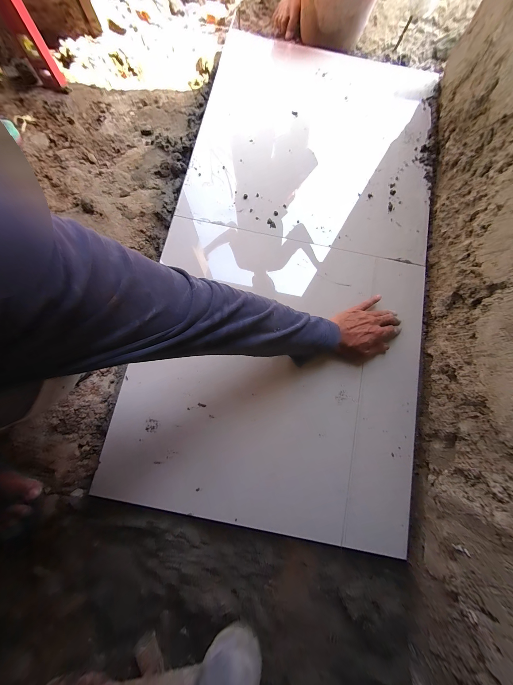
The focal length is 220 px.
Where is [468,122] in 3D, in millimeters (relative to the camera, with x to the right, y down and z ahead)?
(484, -502, 513)

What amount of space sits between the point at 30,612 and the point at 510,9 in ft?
4.80

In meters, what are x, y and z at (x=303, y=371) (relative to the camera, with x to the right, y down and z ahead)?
(0.098, 0.061, 0.466)

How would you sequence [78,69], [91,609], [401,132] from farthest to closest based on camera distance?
[78,69]
[401,132]
[91,609]

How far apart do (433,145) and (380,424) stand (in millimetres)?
742

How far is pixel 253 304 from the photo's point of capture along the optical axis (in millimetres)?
292

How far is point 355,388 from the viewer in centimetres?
47.1

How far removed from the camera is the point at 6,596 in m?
0.42

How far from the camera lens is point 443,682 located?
0.34 metres

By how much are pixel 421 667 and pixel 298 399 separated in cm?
47.3

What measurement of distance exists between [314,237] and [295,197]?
109 millimetres

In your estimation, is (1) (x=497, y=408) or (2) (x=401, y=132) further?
(2) (x=401, y=132)

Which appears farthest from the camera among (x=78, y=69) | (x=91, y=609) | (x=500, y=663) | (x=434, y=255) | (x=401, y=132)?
(x=78, y=69)

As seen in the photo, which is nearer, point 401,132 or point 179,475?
point 179,475

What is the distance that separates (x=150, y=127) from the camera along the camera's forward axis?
64.0 cm

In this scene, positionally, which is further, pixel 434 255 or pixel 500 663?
pixel 434 255

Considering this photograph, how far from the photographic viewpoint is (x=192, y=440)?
43.9 centimetres

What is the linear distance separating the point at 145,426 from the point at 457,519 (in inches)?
21.24

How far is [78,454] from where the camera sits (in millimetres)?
454

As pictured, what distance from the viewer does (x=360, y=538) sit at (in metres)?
0.42

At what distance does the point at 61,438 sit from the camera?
1.548 ft

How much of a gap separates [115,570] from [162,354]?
0.47m

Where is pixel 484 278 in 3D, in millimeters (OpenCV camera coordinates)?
(382, -107, 376)
